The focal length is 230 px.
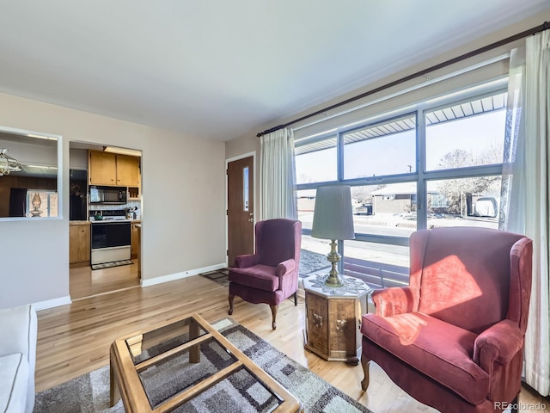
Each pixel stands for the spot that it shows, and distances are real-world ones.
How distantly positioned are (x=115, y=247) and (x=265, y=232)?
387 cm

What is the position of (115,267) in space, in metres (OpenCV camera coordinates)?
(-3.21, 1.22, 4.62)

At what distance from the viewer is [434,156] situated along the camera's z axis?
2121 millimetres

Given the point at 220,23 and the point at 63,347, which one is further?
the point at 63,347

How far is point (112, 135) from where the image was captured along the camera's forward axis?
329cm

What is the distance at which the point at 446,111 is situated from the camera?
2.06 meters

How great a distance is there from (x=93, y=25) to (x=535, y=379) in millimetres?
3822

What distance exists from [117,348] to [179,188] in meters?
2.95

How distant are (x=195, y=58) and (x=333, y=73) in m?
1.31

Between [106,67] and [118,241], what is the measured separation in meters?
3.99

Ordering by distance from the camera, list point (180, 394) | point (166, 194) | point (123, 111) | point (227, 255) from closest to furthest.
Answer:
1. point (180, 394)
2. point (123, 111)
3. point (166, 194)
4. point (227, 255)

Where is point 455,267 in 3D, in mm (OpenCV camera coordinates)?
(1251, 419, 1584)

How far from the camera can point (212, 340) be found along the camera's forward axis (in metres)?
1.51

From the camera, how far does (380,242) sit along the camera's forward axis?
2475 mm

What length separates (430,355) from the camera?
3.82ft

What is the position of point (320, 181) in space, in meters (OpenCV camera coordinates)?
(0.62, -0.33, 3.10)

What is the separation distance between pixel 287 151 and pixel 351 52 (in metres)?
1.41

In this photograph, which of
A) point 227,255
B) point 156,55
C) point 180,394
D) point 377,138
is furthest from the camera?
point 227,255

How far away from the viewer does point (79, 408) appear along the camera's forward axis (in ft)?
4.57

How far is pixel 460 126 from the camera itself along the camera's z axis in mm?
2000

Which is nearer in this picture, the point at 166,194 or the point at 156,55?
the point at 156,55

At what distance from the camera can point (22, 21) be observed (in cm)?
158

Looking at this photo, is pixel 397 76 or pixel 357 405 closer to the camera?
pixel 357 405
